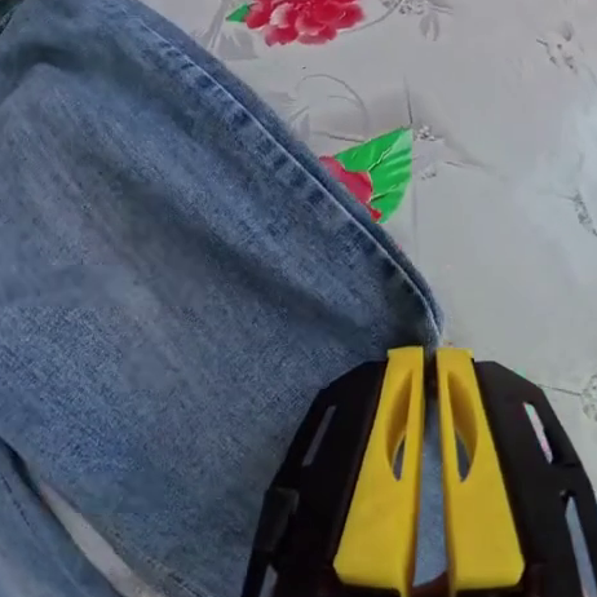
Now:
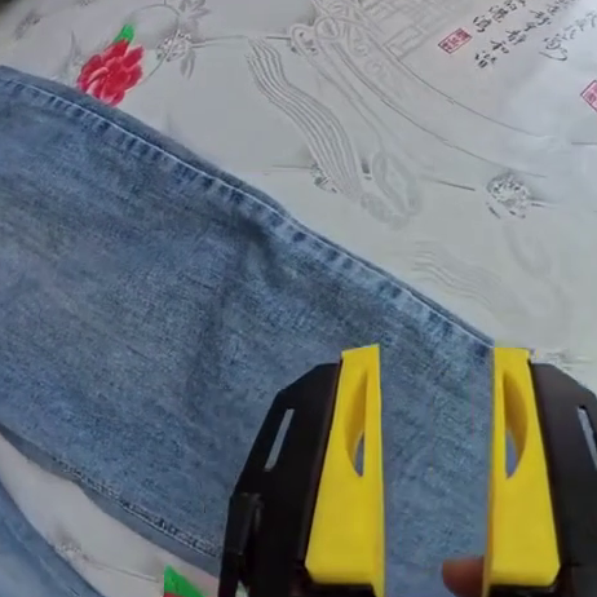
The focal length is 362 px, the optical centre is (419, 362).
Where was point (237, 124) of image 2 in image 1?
[489, 123]
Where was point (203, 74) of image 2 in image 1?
[442, 49]
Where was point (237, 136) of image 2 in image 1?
[489, 137]
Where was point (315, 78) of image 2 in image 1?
[569, 102]
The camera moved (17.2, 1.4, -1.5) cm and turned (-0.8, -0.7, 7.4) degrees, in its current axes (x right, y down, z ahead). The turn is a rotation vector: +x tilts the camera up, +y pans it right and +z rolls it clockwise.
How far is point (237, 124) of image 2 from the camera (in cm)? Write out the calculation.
In image 1: (489, 123)
Lens distortion: too large to triangulate
Depth ≈ 22.9 cm
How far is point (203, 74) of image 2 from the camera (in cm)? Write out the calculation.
In image 1: (442, 49)
Lens distortion: too large to triangulate
Depth ≈ 21.7 cm
